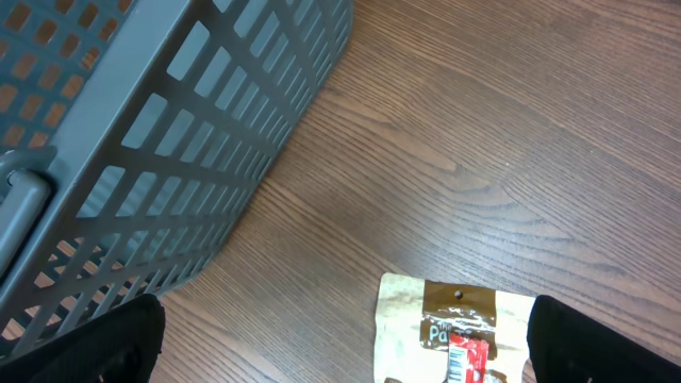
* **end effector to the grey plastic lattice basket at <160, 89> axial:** 3 inches
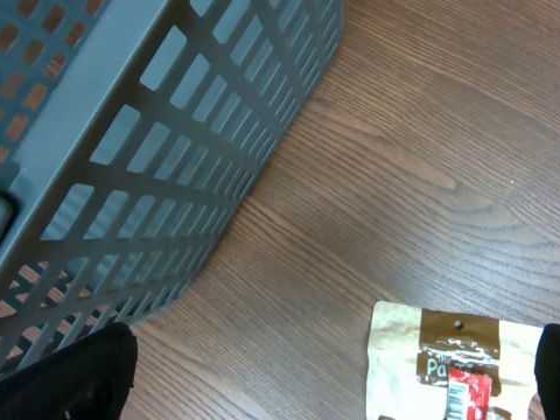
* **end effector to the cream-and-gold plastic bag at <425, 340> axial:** 7 inches
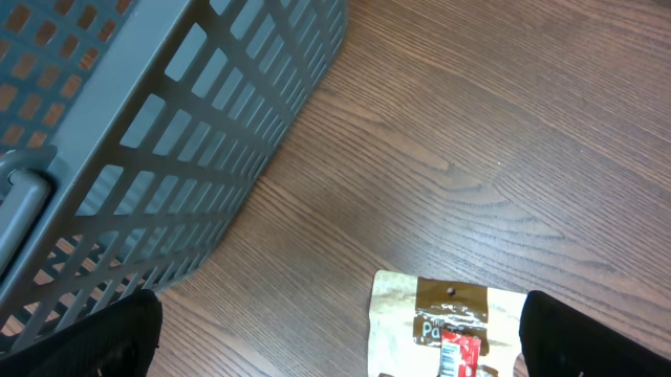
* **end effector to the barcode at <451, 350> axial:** 6 inches
